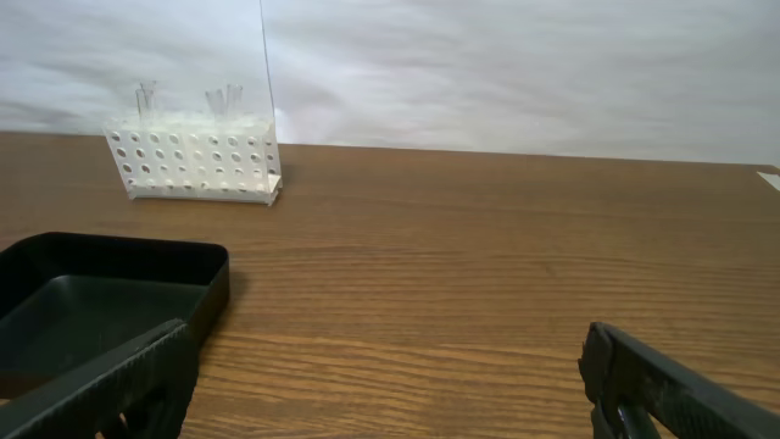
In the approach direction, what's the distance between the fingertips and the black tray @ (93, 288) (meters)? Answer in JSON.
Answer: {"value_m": 0.201}
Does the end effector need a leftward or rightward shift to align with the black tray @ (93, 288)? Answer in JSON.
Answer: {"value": "left"}
